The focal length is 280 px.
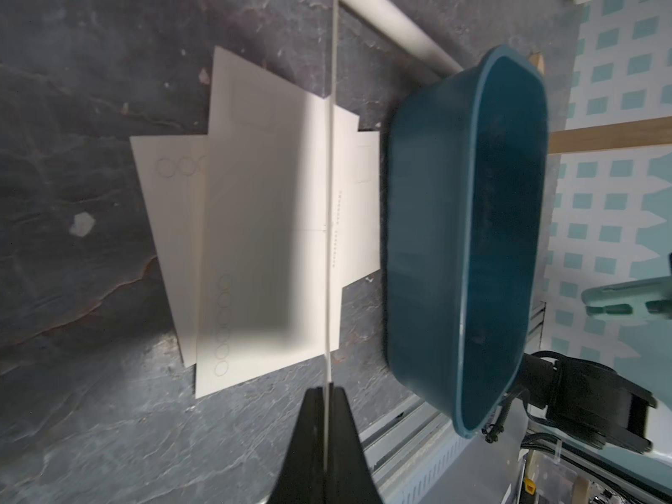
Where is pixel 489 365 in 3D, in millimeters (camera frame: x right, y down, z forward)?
(144, 100, 277)

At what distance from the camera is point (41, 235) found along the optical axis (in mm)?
85

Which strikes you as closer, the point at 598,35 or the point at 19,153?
the point at 19,153

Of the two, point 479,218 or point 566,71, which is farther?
point 566,71

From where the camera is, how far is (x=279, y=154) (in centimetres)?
14.1

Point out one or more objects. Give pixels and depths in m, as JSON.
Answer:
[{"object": "green clothespin", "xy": [630, 301], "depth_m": 0.194}]

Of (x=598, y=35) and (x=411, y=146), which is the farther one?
(x=598, y=35)

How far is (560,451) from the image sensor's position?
65.1 centimetres

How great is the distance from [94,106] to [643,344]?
852 mm

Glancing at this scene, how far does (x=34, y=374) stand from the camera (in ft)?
0.292

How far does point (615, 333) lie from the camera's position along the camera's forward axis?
1.969 feet

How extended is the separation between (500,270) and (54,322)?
0.330 meters

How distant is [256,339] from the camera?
0.480 ft

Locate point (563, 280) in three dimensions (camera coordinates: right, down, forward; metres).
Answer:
(0.504, 0.058, 0.655)

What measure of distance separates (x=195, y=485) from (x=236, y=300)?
0.278 feet

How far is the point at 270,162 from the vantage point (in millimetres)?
138

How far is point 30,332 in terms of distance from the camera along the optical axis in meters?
0.087

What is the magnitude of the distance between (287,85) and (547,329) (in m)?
0.783
